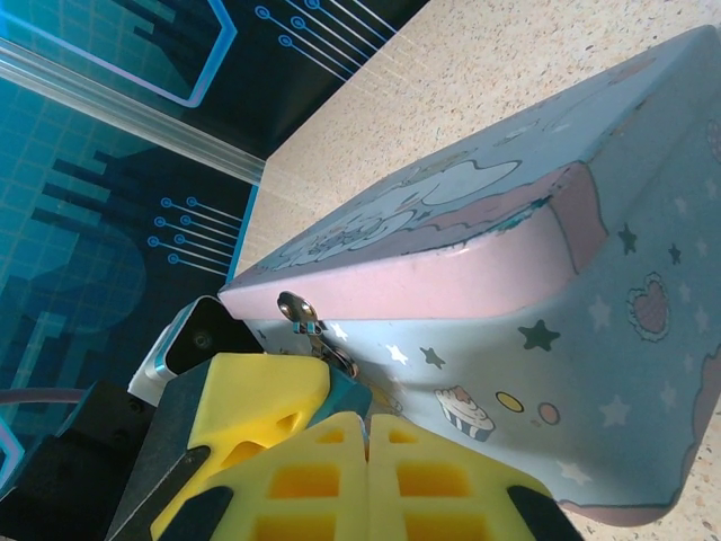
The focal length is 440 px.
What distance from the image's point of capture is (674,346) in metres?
0.096

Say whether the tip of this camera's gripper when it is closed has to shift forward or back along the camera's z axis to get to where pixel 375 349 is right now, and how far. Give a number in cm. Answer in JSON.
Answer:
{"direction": "forward", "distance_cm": 2.8}

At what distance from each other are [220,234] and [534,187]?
794 millimetres

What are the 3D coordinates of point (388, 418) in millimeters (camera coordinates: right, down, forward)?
(5, 28, 87)

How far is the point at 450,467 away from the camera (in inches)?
2.80

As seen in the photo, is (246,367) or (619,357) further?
(246,367)

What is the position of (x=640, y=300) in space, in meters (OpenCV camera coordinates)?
(0.057, 0.005, 0.090)

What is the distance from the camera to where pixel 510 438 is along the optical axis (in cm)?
9.9

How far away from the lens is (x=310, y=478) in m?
0.073

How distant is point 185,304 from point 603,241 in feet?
2.533

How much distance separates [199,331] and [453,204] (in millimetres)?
144

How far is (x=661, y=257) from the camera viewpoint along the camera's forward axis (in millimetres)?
96

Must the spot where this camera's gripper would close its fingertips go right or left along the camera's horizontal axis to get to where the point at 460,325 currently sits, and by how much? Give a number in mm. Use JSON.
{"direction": "right", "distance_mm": 18}

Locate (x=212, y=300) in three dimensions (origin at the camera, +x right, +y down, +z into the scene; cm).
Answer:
(-7.2, 1.2, 21.1)

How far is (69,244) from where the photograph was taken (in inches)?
26.84

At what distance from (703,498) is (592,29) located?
23.7 cm

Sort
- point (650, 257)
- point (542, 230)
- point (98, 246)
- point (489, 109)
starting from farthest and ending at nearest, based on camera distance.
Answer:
point (98, 246) → point (489, 109) → point (650, 257) → point (542, 230)

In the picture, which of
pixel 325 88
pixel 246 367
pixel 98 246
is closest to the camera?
pixel 246 367

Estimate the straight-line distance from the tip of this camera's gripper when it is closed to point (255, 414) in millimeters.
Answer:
37

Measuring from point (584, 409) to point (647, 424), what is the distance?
1.6cm

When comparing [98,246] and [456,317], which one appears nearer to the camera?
[456,317]

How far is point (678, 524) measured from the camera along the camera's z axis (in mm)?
147

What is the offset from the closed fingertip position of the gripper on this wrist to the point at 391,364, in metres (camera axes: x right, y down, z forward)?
(0.007, -0.010, 0.026)

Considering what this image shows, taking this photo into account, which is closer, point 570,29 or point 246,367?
point 246,367

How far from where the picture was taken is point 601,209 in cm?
8.0

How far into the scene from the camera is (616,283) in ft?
0.281
